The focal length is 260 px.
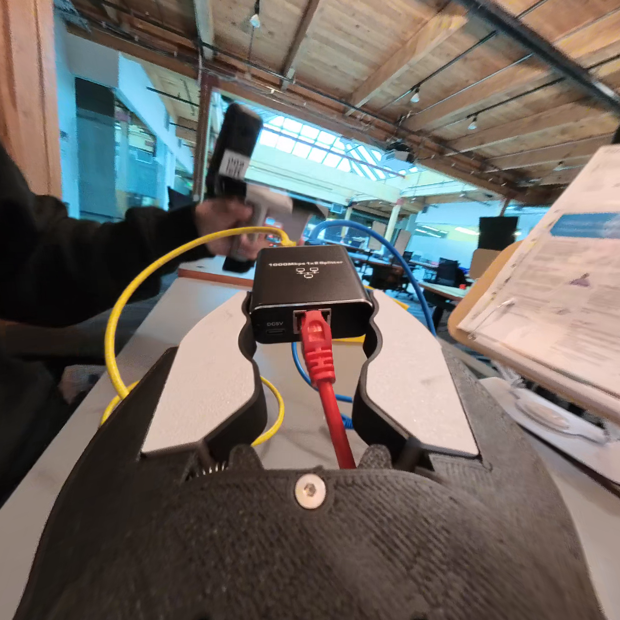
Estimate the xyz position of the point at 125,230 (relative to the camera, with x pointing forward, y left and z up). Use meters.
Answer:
(0.334, 0.237, 0.103)

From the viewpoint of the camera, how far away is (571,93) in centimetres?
351.1

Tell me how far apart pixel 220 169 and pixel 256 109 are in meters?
5.956

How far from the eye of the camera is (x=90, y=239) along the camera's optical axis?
0.328 metres

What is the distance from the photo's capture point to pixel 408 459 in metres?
0.064

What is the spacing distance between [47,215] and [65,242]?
4.5 centimetres

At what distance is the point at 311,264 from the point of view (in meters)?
0.127

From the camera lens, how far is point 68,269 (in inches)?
12.47

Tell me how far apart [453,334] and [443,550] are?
1.679ft

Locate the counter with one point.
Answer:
(208, 302)

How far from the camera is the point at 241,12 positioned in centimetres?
343.7

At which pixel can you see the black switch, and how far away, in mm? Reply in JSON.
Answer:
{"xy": [306, 285], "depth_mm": 115}

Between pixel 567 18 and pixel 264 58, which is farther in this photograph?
pixel 264 58

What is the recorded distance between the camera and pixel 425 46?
9.703 feet

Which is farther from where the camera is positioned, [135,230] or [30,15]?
[30,15]

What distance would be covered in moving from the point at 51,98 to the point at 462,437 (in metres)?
1.056

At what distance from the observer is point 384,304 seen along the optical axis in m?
0.113

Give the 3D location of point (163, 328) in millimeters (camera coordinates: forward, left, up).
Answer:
(451, 254, -32)

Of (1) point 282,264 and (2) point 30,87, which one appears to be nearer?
(1) point 282,264
